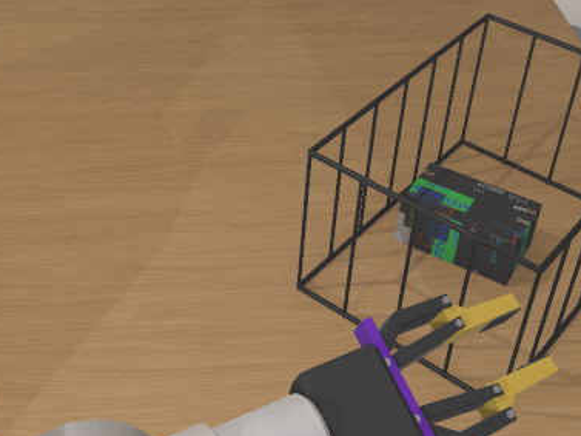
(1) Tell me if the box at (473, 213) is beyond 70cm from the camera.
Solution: yes
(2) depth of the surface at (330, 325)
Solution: around 88cm
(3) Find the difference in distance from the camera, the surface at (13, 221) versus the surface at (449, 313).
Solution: around 37cm
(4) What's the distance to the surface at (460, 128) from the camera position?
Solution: around 110cm
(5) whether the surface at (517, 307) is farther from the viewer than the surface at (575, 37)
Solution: no
